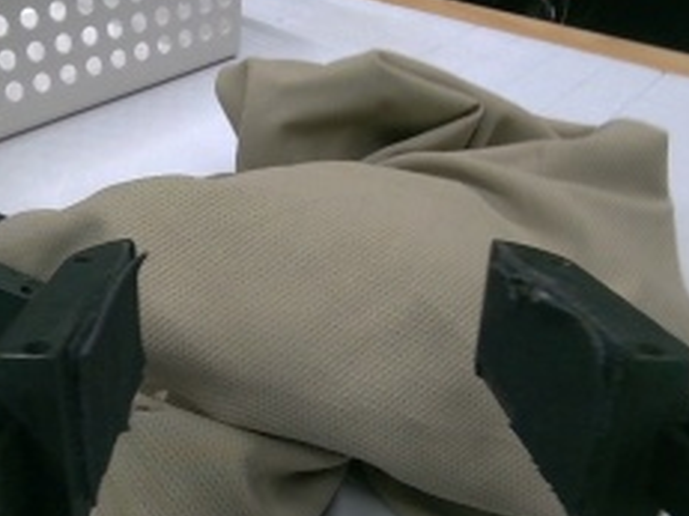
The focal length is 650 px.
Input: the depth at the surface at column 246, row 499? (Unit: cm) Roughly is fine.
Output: Roughly 14 centimeters
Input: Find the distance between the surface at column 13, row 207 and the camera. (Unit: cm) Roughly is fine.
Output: Roughly 26 centimeters
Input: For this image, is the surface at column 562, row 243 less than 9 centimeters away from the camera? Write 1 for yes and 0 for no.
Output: 0
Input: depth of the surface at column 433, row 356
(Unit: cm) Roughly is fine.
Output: Roughly 14 centimeters
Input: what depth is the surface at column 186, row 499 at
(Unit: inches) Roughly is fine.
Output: Roughly 6 inches
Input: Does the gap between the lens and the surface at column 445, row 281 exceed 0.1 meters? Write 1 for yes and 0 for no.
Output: 1
